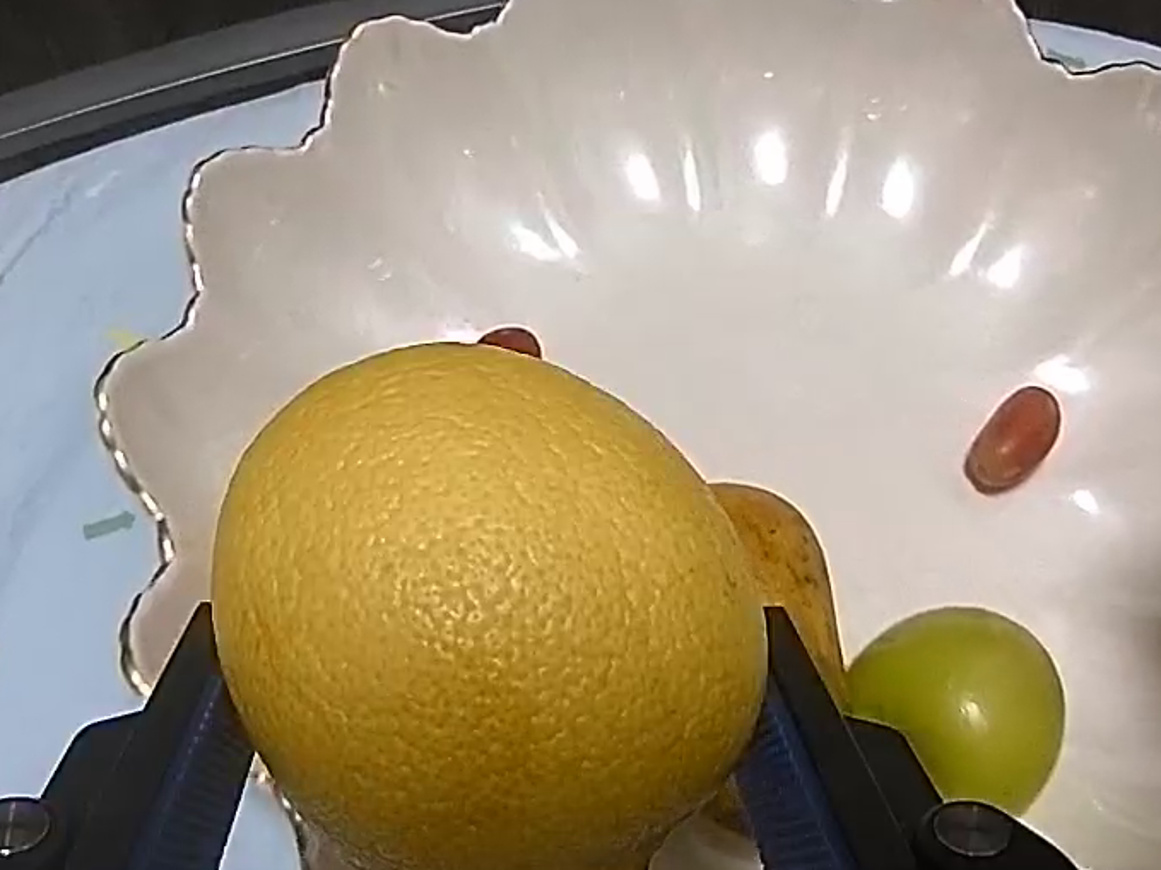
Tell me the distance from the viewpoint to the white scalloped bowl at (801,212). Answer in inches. around 11.5in
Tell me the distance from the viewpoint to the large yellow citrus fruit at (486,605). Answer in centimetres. around 8.6cm
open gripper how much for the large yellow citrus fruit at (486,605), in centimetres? around 5.6cm
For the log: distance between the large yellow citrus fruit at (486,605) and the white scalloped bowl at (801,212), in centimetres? around 23.5cm
